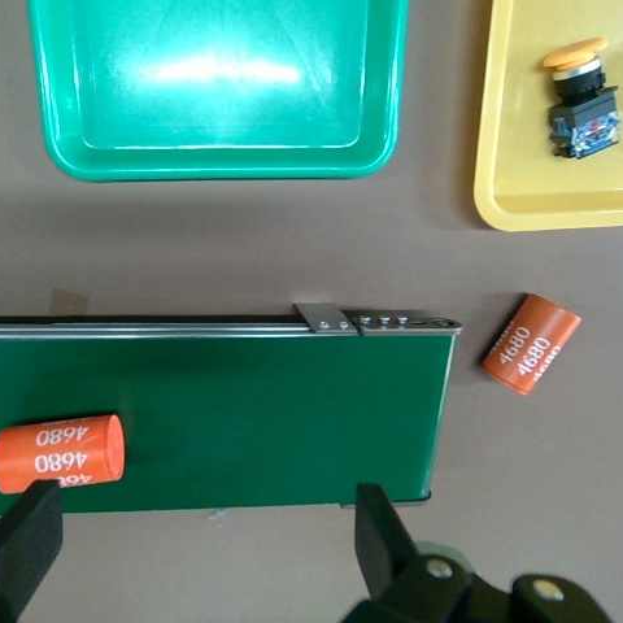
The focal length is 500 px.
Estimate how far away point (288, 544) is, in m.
0.51
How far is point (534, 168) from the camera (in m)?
0.41
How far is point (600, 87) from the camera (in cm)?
36.5
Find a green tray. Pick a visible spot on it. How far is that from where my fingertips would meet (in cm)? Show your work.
Where the fingertips would meet: at (212, 496), depth ~ 16.4 cm
Green tray: at (160, 90), depth ~ 36.4 cm
Ahead = object depth - fingertip depth = 36.4 - 16.4 = 20.0 cm
Right of the fingertips ~ -5.2 cm
Down from the fingertips ~ -22.3 cm
Total distance = sqrt(ahead**2 + right**2 + down**2) = sqrt(20.0**2 + (-5.2)**2 + (-22.3)**2) = 30.4 cm
